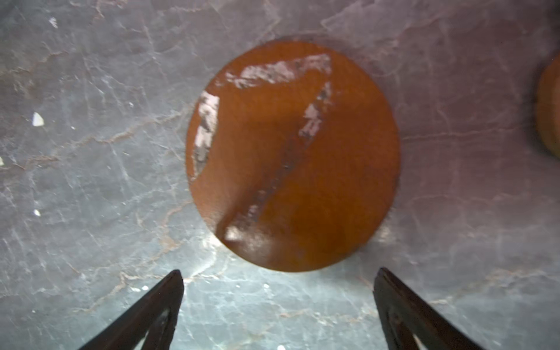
Question: I'm curious how wide the scuffed brown disc at 292,179 is. Measure in centimeters. Tell me briefly.
Answer: 10.7 centimetres, roughly.

Question: What distance is the scuffed brown disc at 292,179 from the camera at in centimeters? Tell me briefly.
Answer: Maybe 10.1 centimetres.

